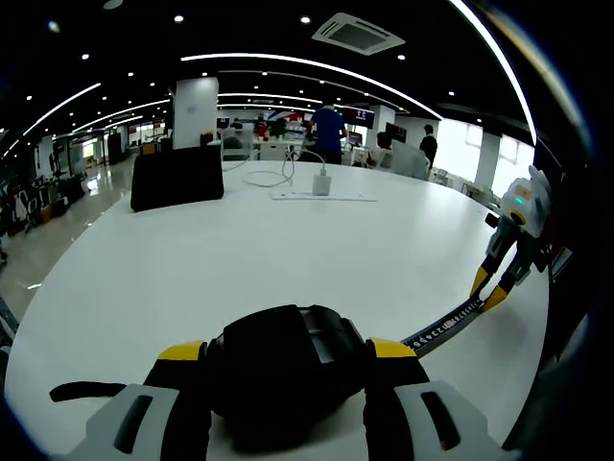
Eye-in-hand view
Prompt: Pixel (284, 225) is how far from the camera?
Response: About 1.1 ft.

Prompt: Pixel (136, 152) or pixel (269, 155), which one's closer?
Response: It looks like pixel (269, 155) is nearer.

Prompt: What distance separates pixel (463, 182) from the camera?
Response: 12.6 ft or so.

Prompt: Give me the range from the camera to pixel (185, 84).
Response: It's 11.4 ft away.

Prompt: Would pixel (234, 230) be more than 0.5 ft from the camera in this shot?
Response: yes

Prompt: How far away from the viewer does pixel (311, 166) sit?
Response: Looks like 3.0 ft.

